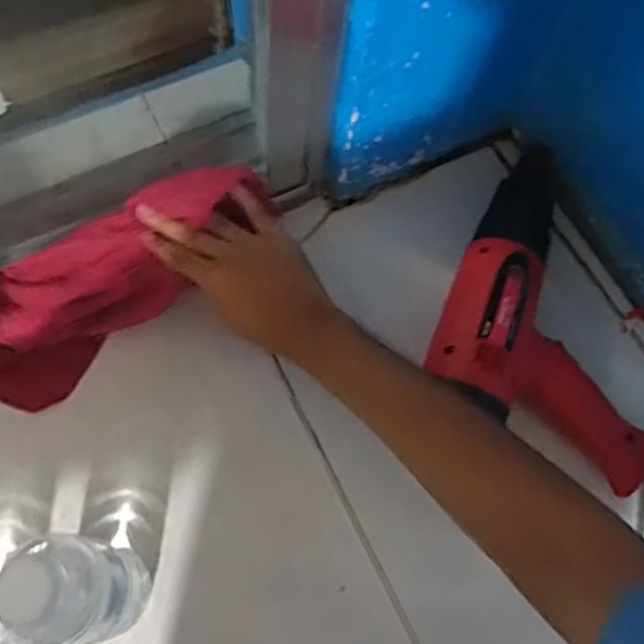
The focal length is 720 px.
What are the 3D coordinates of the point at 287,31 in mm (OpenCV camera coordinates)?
(-22, -185, 448)

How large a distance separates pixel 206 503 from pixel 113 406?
108 millimetres

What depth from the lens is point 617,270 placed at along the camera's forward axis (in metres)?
0.644

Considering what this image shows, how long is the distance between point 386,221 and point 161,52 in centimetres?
34.5

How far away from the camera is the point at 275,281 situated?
1.742ft

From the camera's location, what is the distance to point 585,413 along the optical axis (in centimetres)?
55.8

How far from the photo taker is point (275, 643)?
1.753 ft

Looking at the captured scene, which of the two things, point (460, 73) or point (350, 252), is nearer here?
point (460, 73)

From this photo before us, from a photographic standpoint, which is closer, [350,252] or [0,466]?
[0,466]

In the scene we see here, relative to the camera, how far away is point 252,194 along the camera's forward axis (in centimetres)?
56.2

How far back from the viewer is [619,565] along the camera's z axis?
1.244 ft

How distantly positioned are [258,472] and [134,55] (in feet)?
1.620

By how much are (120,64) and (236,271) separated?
0.389m

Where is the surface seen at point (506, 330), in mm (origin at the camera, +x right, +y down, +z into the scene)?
(140, 5, 551)

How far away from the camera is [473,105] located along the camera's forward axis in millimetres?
630

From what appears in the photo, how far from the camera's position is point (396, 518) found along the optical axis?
56.0 cm

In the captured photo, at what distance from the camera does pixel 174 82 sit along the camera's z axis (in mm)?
695

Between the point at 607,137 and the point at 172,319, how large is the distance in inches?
15.13

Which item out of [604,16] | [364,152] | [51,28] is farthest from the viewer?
[51,28]

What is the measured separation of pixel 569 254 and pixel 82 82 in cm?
55.3

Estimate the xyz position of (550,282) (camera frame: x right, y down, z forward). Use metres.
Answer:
(0.192, -0.034, 0.612)

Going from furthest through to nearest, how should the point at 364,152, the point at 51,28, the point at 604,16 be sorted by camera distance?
the point at 51,28 → the point at 364,152 → the point at 604,16
